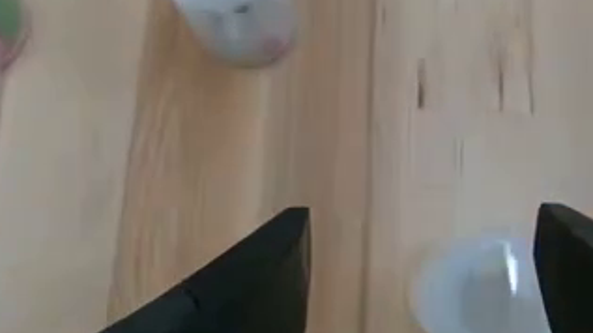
Comparing the spot at pixel (225, 277) and the spot at pixel (448, 197), the smaller distance from the camera belongs to the spot at pixel (225, 277).
Going straight from the spot at pixel (152, 274) to the spot at pixel (399, 70) covers 0.10 m.
The camera sees the spot at pixel (128, 103) at a depth of 0.21 m.
